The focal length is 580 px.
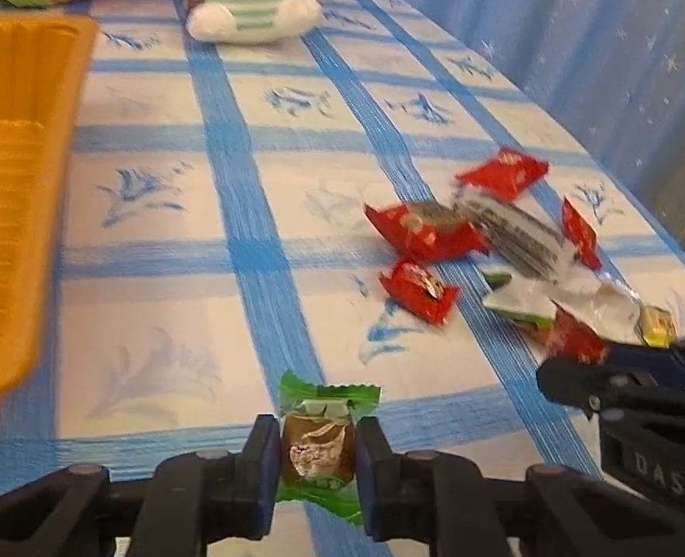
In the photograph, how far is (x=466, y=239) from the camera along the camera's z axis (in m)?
0.330

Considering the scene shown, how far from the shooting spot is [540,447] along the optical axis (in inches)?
10.08

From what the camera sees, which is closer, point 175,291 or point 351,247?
point 175,291

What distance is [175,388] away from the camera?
232mm

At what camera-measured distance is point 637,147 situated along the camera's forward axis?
0.994m

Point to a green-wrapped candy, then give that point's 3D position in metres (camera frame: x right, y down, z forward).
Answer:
(324,450), at (-0.004, 0.040, 0.132)

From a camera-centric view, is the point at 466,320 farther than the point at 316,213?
No

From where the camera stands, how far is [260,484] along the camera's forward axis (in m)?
0.098

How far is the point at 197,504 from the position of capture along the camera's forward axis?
0.081 m

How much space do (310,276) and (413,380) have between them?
77mm

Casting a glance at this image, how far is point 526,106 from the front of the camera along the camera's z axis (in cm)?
55.5

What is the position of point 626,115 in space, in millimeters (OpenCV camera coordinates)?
(522, -300, 951)

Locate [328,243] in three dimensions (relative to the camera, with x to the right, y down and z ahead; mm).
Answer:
(-8, -20, 325)

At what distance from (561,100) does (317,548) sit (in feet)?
2.864

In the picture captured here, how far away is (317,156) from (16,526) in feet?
1.093

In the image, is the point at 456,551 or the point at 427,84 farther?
the point at 427,84

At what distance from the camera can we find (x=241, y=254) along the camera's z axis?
0.983 feet

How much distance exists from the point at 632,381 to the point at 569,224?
219mm
